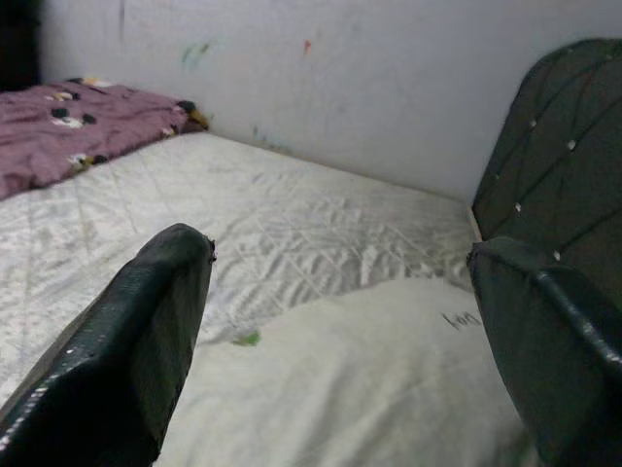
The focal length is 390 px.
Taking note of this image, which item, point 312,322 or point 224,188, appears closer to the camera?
point 312,322

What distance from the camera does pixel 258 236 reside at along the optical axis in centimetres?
90.5

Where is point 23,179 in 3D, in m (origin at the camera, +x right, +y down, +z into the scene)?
(-0.649, -0.114, 0.893)

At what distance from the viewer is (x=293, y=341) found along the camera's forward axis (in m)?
0.430

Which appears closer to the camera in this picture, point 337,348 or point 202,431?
point 202,431

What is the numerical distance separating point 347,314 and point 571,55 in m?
0.896

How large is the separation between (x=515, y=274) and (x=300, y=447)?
0.296 m

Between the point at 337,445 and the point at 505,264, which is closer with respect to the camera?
the point at 505,264

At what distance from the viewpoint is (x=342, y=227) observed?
102.9cm

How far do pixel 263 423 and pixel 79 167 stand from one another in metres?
0.945

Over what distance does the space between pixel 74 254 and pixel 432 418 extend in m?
0.672

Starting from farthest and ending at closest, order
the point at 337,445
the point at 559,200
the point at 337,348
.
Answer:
the point at 559,200, the point at 337,348, the point at 337,445

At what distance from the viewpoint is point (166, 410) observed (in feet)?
0.244

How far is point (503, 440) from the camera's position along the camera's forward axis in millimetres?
383

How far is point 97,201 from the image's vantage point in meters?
0.910

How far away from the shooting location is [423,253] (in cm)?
98.6

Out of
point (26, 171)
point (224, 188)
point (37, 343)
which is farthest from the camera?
point (224, 188)

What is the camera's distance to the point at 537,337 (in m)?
0.073

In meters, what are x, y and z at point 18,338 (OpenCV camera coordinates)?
(-0.403, 0.149, 0.547)

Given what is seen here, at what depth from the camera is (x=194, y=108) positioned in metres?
1.445

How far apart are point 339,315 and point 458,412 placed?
0.535 feet

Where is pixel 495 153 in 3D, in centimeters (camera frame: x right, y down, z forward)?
(56.8, -23.7, 122.3)

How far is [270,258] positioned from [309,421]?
20.41 inches
